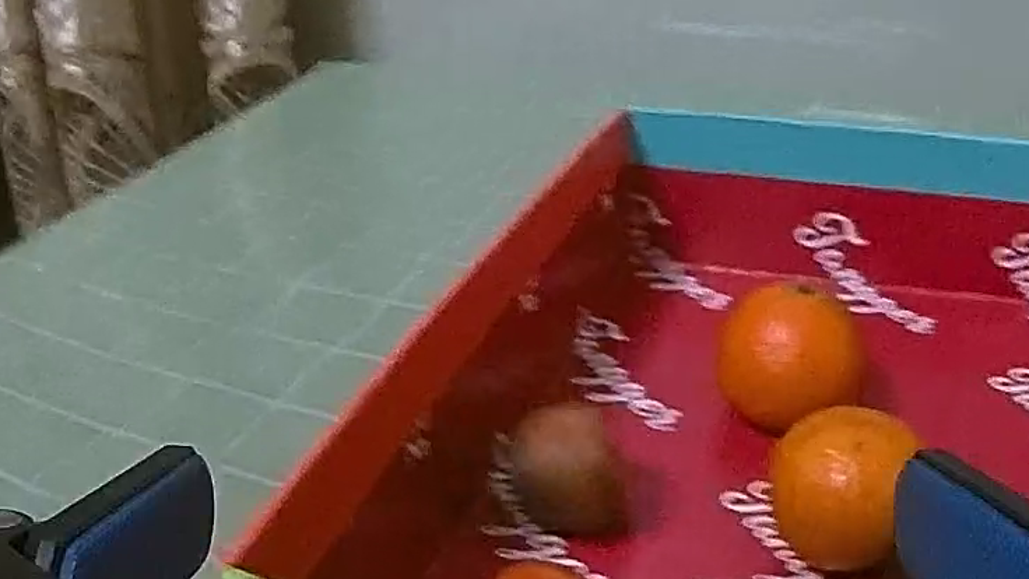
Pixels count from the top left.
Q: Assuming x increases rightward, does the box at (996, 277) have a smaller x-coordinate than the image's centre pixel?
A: no
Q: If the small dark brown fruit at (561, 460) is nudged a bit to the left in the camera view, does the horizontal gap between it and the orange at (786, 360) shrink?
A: no
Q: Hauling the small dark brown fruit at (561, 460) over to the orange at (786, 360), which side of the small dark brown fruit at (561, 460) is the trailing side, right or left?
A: left
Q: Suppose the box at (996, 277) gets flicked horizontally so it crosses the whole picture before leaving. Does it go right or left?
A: left
